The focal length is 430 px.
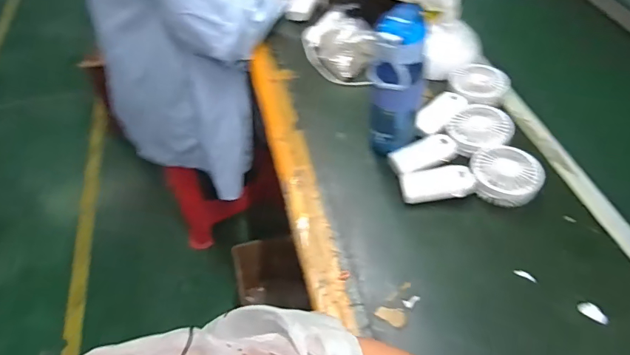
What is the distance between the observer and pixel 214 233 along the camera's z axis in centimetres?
141.2

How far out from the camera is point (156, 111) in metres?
1.002

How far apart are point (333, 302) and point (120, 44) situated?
0.713 m

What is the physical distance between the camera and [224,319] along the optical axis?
37.0cm

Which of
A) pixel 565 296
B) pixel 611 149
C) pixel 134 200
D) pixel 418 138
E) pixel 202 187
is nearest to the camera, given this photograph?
pixel 565 296

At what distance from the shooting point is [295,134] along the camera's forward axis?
2.337 feet

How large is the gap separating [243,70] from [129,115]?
0.347 meters

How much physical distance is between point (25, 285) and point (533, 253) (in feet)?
4.897

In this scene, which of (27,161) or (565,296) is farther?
(27,161)

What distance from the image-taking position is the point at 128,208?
4.941 feet

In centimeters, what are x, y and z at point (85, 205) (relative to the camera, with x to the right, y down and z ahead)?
(-84.7, 10.2, 157.2)

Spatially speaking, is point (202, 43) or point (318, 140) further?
point (202, 43)

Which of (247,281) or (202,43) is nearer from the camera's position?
(202,43)

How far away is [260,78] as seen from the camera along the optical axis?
33.04 inches

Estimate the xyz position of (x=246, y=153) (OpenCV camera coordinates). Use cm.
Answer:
(-16.5, -5.8, 102.9)

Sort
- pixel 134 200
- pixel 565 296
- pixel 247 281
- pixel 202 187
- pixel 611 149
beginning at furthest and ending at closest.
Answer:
pixel 134 200 > pixel 202 187 > pixel 247 281 > pixel 611 149 > pixel 565 296

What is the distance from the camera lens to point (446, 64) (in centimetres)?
79.4

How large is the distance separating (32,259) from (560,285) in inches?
61.03

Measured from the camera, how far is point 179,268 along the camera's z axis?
1.408 m

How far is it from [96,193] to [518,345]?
1.528 meters

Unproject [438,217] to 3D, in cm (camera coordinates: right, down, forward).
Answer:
(17.3, 5.6, 59.3)

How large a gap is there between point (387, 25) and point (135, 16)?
1.831ft

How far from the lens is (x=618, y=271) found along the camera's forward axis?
52.2 centimetres
